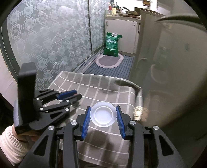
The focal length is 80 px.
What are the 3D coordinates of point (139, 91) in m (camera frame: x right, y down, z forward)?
(0.110, 0.012, 0.220)

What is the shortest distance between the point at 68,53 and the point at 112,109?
76.5cm

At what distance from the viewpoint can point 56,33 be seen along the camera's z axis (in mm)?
450

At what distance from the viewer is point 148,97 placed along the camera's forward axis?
18.1 cm

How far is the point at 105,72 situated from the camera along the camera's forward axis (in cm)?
100.6

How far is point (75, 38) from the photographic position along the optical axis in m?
0.687

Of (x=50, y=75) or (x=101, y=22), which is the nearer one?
(x=50, y=75)

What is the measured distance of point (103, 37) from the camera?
1.292 metres

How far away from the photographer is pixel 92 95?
236mm

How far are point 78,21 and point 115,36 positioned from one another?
0.726 m

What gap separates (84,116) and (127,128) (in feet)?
0.172

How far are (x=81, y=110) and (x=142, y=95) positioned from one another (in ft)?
0.577

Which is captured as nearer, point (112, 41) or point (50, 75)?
point (50, 75)

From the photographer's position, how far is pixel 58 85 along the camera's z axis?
247 mm

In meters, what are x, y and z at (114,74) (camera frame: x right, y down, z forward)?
(0.143, -0.152, 0.977)

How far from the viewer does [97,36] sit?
110.7 centimetres

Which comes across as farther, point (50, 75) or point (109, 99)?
point (50, 75)

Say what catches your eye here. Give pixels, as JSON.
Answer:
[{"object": "clear plastic lid", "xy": [103, 115]}, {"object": "patterned glass sliding door", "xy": [45, 39]}]
